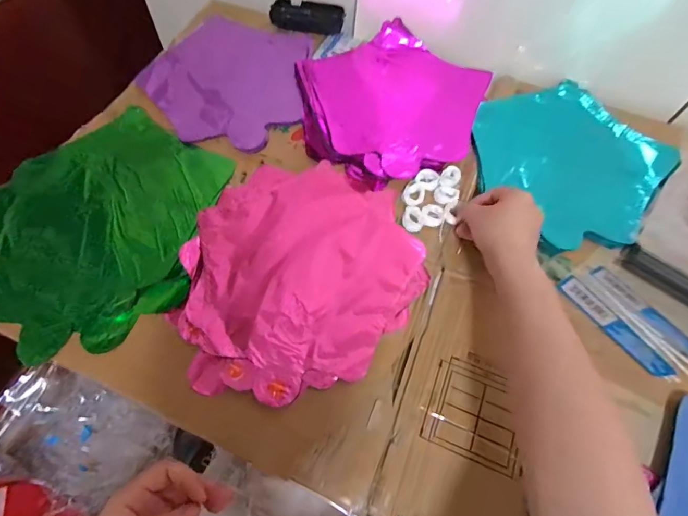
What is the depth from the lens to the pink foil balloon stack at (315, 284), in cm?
41.5
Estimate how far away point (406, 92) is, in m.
0.507
